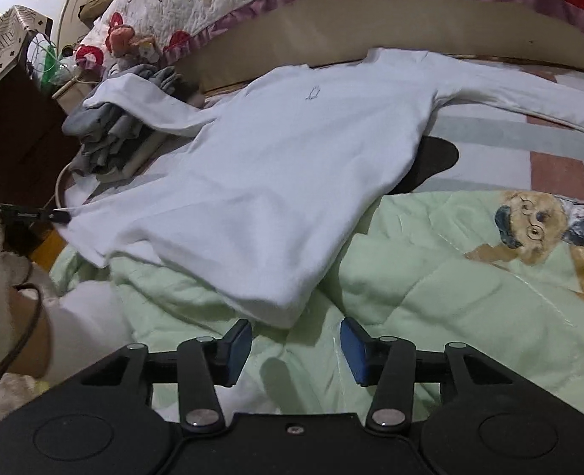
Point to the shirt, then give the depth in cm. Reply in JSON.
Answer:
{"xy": [282, 172], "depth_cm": 37.9}

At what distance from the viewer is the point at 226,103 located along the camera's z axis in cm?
68.1

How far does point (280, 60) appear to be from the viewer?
0.692 m

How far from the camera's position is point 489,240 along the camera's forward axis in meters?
0.180

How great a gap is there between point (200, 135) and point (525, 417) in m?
0.661

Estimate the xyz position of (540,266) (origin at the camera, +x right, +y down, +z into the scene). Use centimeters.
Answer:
(15.5, 1.6, 15.0)

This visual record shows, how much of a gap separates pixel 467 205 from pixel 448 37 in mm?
452

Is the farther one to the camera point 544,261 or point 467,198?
point 467,198

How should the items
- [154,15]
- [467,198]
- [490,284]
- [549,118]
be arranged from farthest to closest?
[154,15]
[549,118]
[467,198]
[490,284]

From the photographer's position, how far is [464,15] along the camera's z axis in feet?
1.259

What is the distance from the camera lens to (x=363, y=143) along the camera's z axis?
1.162ft

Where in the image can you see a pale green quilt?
(426, 282)

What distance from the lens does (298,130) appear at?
0.439 metres

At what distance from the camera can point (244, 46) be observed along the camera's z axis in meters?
0.704

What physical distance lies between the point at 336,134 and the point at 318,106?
110 mm

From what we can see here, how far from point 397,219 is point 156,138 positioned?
2.294 ft

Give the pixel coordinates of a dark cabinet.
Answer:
(6,122)

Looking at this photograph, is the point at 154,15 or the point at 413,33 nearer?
the point at 413,33

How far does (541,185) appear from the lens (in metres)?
0.226

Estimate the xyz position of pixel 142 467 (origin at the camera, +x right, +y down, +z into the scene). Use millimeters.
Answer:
(-25, 38, 37)
